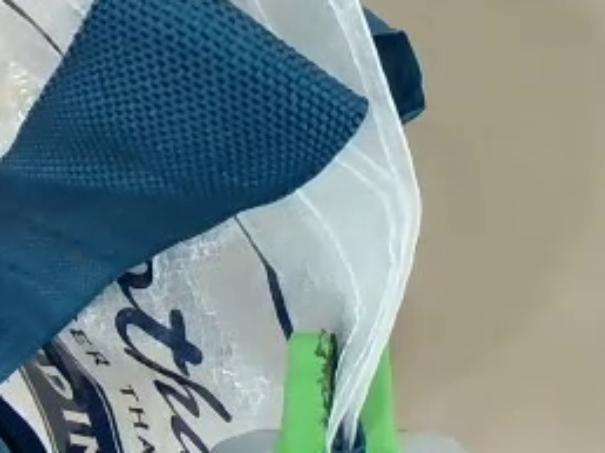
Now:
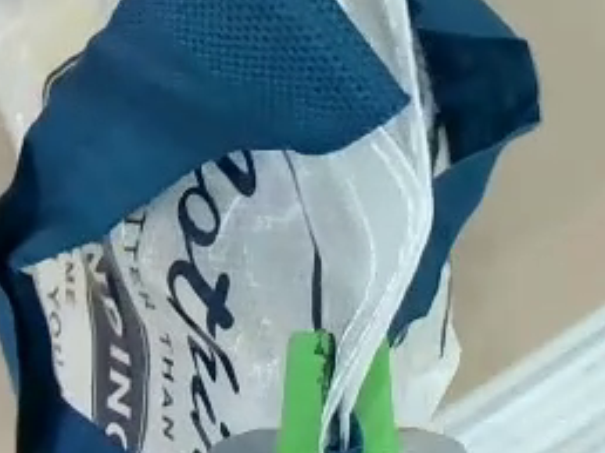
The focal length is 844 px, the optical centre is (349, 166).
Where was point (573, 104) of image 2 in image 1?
[450, 362]
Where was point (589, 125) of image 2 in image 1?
[471, 382]
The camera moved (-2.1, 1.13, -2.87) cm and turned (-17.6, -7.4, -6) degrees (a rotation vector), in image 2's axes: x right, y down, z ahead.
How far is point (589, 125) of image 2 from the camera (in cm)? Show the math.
In image 1: (471, 382)
Lens distortion: too large to triangulate
Estimated depth ≈ 47.9 cm
